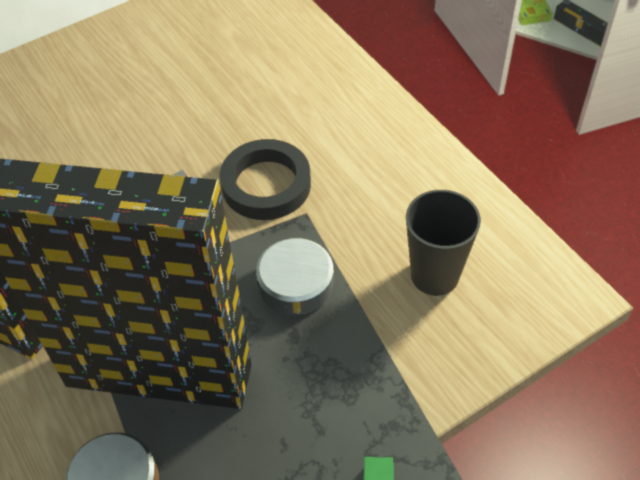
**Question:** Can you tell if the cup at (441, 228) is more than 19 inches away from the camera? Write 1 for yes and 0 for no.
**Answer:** 1

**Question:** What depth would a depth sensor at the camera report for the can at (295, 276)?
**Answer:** About 38.1 inches from the camera.

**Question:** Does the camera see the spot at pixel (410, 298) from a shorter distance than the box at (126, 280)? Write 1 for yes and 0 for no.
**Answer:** 0

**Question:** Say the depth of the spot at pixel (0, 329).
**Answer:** 36.4 inches, roughly.

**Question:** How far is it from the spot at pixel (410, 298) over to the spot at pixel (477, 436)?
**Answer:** roughly 30.6 inches

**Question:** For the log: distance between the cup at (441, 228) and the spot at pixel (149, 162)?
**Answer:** approx 15.2 inches

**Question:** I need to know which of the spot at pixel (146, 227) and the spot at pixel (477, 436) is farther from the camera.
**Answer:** That's the spot at pixel (477, 436).

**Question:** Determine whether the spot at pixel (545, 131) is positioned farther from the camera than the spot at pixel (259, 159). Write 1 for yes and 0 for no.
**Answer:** 1

